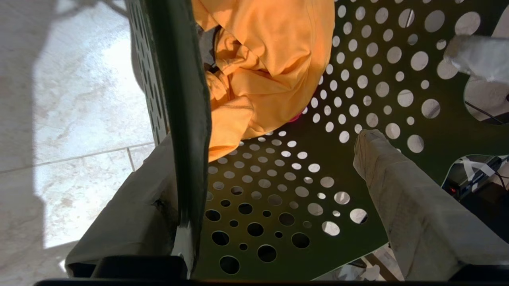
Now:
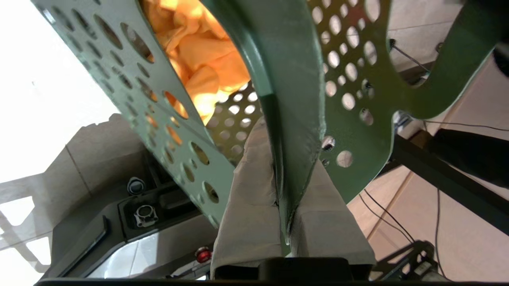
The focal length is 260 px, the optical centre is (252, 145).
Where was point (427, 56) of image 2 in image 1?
[497, 106]
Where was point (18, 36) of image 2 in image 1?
[125, 110]
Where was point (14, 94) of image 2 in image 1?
[112, 158]
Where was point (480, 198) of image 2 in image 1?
out of view
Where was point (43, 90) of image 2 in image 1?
[135, 154]
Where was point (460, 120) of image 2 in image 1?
out of view
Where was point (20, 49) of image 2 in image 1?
[123, 120]
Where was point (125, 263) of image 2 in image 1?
out of view
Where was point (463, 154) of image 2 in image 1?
out of view
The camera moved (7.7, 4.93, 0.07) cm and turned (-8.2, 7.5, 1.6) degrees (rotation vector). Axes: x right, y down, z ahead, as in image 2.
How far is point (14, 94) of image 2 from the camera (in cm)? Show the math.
In image 1: (112, 158)
Lens distortion: small
With the camera's turn undone = (112, 158) rotated by (8.2, -7.5, -1.6) degrees = (64, 125)
Shift in x = 64 - 14 = 50 px
Pixels from centre = 64 - 252 = -188 px
Depth = (focal length × move right - pixels from centre × move ahead) / shift = (260 × 7.7 - (-188) × 0.07) / 50 = (2002 - (-13.16)) / 50 = 2015.16 / 50 = 40.3 cm
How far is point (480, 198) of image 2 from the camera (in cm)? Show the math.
In image 1: out of view, so can't triangulate
Depth ≈ 73.0 cm
